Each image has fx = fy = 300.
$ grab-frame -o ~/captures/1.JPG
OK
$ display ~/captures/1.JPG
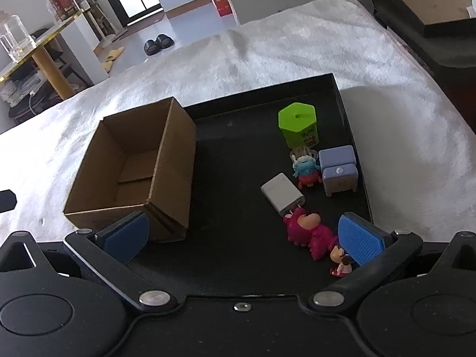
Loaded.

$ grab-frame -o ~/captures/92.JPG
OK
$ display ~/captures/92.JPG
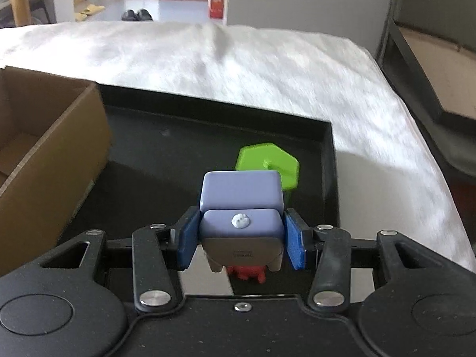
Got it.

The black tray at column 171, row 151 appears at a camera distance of 11.9 inches.
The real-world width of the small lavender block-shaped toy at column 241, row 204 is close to 1.3 inches.
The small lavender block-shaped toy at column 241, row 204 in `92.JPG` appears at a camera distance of 4.8 inches.
